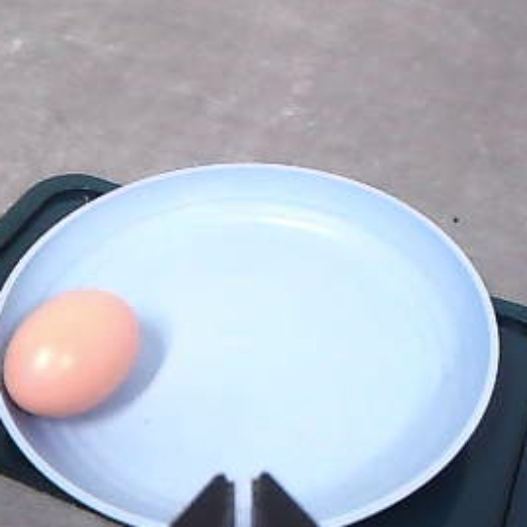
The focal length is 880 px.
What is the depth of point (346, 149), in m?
0.489
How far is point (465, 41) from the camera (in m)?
0.575
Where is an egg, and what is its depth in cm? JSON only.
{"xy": [73, 350], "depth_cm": 32.1}
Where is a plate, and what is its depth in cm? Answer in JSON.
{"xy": [321, 344], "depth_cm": 37.1}
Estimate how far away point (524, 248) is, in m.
0.434
